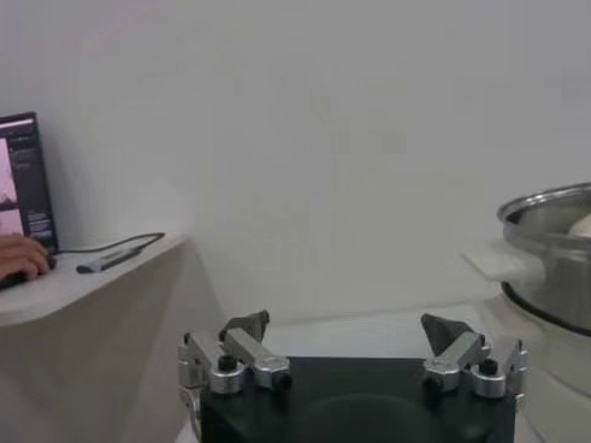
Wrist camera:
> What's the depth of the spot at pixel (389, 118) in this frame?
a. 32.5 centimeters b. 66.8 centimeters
b
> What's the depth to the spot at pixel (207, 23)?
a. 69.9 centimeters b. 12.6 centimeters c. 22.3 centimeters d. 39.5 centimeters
a
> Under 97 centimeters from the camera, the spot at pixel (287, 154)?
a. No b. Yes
b
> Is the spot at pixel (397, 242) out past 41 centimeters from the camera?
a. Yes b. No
a
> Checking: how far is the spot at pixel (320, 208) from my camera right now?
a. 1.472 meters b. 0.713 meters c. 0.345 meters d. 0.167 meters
b
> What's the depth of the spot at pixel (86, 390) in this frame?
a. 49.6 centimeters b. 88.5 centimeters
b
